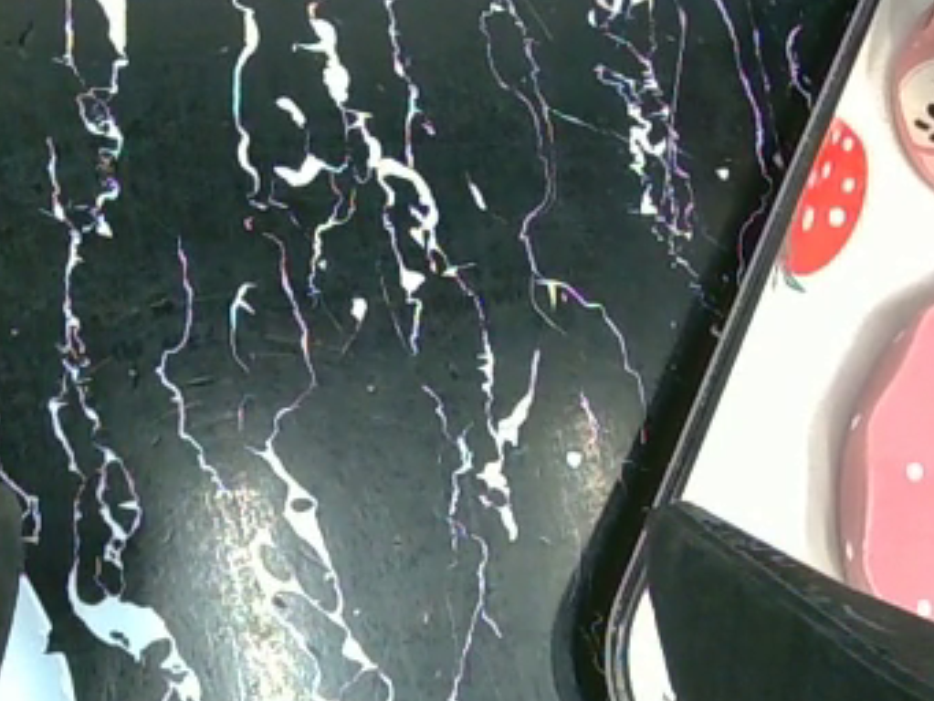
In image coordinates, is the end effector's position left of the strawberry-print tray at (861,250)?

Yes.

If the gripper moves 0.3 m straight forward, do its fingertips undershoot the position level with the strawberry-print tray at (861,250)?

No.

